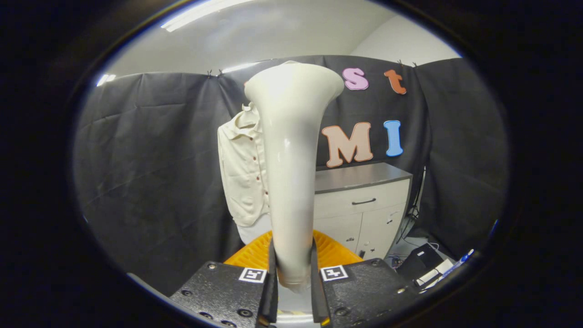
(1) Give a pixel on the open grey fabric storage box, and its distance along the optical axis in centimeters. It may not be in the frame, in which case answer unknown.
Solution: unknown
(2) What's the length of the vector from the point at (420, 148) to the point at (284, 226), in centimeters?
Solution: about 131.1 centimetres
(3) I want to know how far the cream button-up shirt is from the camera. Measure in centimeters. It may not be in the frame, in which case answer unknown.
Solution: about 67.8 centimetres
